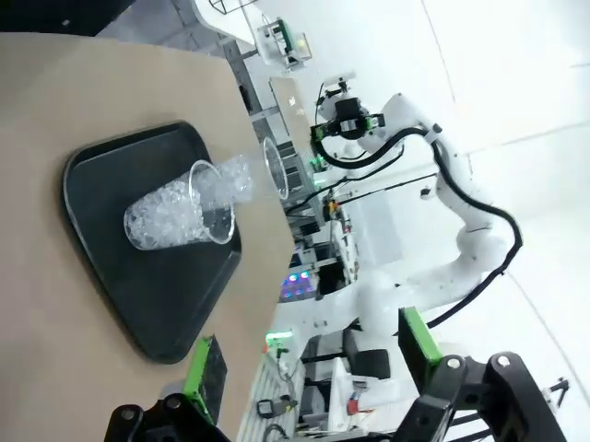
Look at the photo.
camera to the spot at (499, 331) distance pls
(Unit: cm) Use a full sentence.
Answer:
The spot at (499, 331) is at a depth of 261.8 cm.
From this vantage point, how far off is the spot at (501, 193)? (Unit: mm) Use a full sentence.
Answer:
Along the camera's viewing axis, the spot at (501, 193) is 3595 mm out.
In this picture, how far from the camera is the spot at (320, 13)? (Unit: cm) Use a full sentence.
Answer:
Measured from the camera, the spot at (320, 13) is 303.5 cm away.
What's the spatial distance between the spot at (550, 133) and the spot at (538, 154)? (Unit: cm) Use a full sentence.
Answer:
The distance from the spot at (550, 133) to the spot at (538, 154) is 32.7 cm.
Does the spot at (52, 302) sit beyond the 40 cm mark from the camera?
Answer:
No
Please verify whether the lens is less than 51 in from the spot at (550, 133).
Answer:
No
